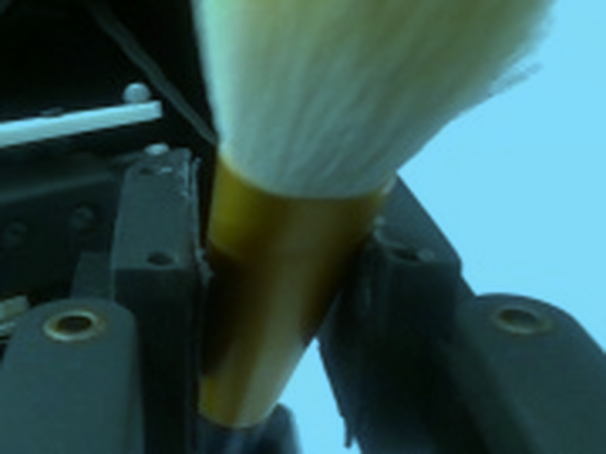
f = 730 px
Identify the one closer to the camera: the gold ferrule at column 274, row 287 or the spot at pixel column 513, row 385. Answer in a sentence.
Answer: The spot at pixel column 513, row 385 sits closer.
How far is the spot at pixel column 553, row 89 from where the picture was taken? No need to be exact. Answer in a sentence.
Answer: That's 42 centimeters.
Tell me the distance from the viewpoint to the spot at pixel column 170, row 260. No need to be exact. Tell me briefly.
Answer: About 8 centimeters.
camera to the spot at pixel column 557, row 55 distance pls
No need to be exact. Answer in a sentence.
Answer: Its depth is about 44 centimeters.
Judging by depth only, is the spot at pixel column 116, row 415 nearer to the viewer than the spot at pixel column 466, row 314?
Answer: Yes
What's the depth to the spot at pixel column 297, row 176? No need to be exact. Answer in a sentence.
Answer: The camera is 8 centimeters from the spot at pixel column 297, row 176.
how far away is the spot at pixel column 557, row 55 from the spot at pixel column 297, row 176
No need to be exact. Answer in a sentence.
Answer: They're about 39 centimeters apart.
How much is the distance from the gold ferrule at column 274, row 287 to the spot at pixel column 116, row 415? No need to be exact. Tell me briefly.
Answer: roughly 4 centimeters
